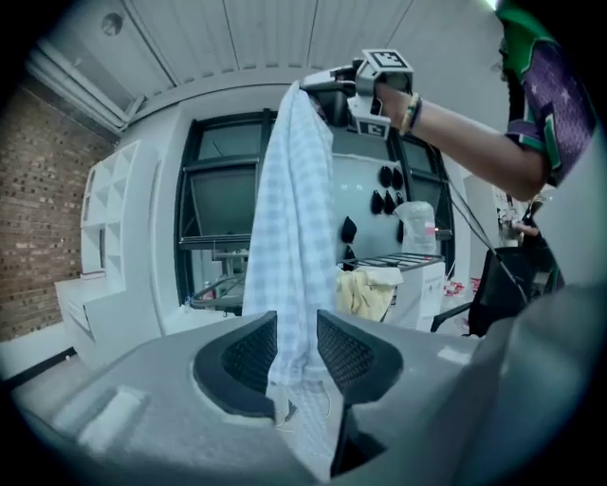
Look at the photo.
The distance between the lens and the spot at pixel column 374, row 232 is 149.2 centimeters.
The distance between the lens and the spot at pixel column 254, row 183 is 144.3 centimeters.
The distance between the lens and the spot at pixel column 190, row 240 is 124.4 centimeters.
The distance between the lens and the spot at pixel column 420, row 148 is 170.5 centimeters.
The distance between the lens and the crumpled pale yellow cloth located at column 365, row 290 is 51.8 centimeters.
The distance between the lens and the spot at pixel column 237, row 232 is 154.4 centimeters.
